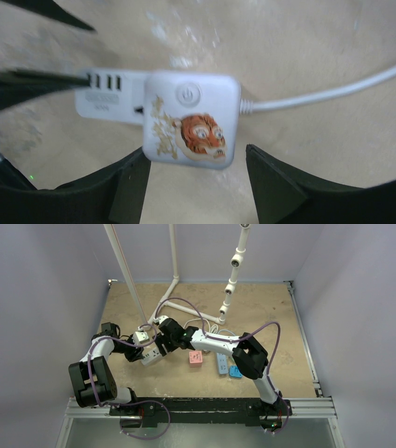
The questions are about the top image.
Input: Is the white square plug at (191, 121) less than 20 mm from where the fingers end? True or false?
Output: false
